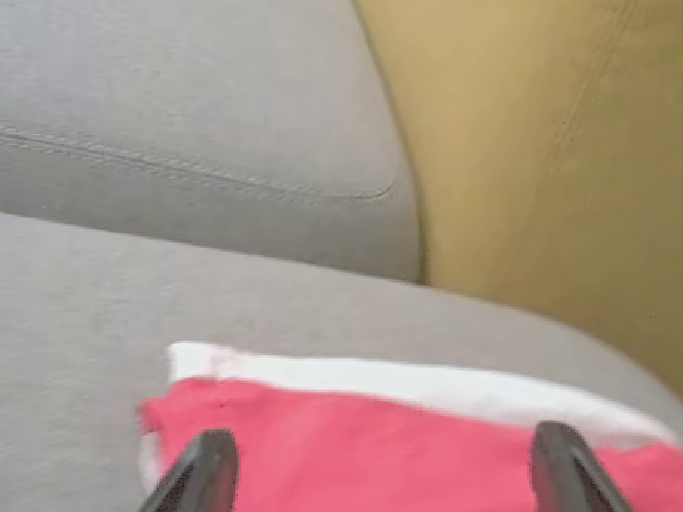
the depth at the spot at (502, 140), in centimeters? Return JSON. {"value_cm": 44.8}
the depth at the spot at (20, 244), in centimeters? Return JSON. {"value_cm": 29.1}
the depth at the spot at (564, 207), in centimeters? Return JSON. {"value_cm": 43.3}
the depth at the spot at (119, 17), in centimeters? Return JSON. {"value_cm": 57.1}
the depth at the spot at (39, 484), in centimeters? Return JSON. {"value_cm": 18.8}
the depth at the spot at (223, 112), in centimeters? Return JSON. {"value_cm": 50.9}
